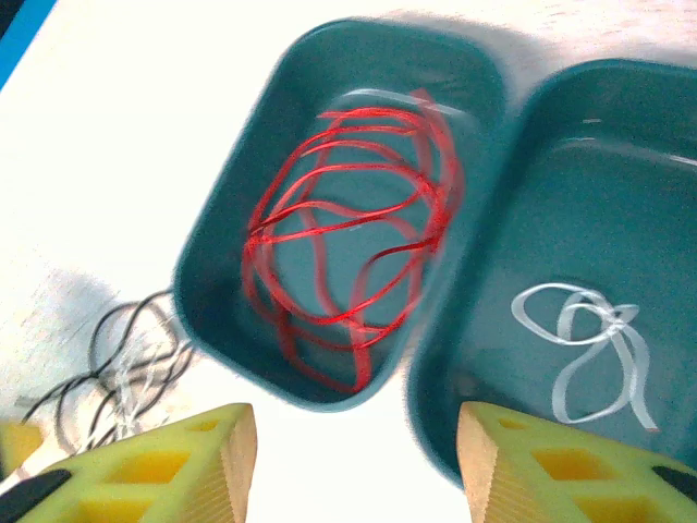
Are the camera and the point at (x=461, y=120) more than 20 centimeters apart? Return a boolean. True
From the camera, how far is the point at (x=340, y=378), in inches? 11.6
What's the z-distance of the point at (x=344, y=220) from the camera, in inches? 12.8
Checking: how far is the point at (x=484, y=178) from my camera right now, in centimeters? 23.7
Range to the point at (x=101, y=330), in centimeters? 37.3
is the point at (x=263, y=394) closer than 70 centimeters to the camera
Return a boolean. True
